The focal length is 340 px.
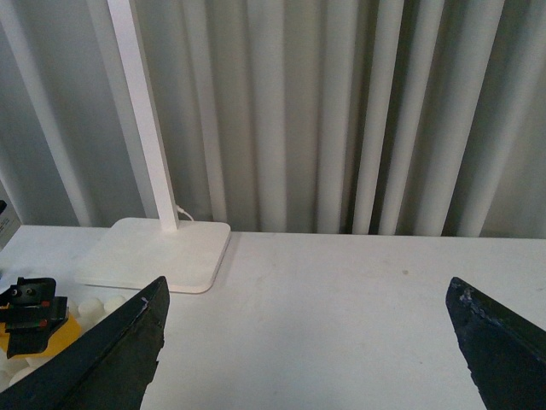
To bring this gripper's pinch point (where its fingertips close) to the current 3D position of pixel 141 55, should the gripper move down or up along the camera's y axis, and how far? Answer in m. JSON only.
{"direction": "up", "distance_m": 0.213}

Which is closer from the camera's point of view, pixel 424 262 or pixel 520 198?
pixel 424 262

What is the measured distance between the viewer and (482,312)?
0.08m

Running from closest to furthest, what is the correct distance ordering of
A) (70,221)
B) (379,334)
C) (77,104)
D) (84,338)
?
(84,338)
(379,334)
(77,104)
(70,221)

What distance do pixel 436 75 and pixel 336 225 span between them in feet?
0.94

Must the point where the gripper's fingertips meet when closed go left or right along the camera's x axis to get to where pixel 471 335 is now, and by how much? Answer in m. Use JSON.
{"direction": "right", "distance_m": 0.044}

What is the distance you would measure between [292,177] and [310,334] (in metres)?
0.28

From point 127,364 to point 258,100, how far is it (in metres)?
0.49

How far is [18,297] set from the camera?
0.30 meters

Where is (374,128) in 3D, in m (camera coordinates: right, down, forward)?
(0.152, -0.121, 0.509)

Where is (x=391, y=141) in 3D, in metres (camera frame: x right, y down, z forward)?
(0.187, -0.108, 0.539)

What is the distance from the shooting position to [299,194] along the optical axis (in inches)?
24.36

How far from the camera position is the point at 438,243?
561 mm

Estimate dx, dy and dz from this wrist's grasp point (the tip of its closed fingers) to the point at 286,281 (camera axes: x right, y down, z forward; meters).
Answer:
(0.011, 0.081, 0.387)

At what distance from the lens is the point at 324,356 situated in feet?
1.24

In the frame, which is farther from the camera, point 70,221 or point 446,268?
point 70,221

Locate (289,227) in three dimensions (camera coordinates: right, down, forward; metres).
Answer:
(0.031, 0.035, 0.653)

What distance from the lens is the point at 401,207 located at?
1.965ft

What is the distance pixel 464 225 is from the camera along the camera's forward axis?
587 mm

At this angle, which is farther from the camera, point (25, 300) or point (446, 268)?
point (446, 268)

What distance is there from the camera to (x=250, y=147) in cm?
58.6

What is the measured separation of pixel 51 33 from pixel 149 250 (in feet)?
1.20

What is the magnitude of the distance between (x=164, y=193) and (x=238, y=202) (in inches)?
6.02

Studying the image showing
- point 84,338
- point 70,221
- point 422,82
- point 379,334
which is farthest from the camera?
point 70,221

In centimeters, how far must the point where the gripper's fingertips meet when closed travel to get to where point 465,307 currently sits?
4.5

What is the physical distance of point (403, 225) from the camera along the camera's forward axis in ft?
2.04

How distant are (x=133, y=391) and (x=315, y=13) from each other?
1.669ft
